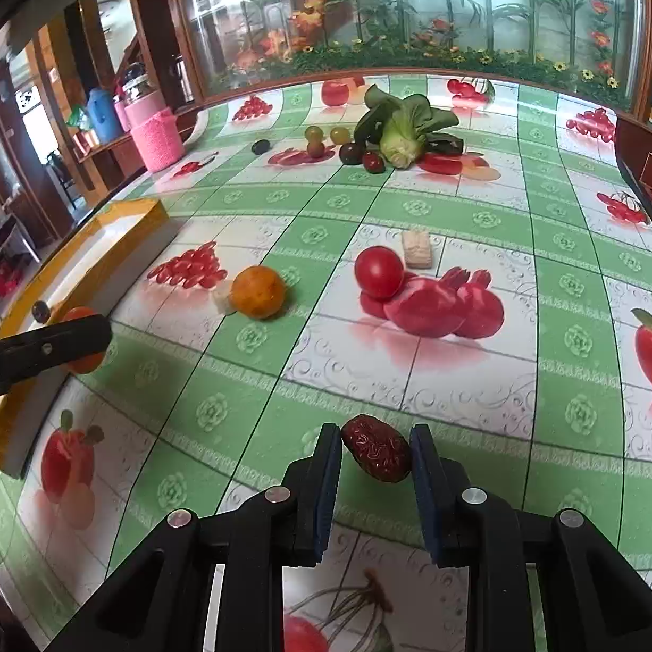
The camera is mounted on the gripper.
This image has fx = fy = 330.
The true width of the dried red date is 1.9 cm.
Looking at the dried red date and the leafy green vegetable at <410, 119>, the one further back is the leafy green vegetable.
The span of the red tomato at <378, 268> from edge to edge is 2.8 cm.
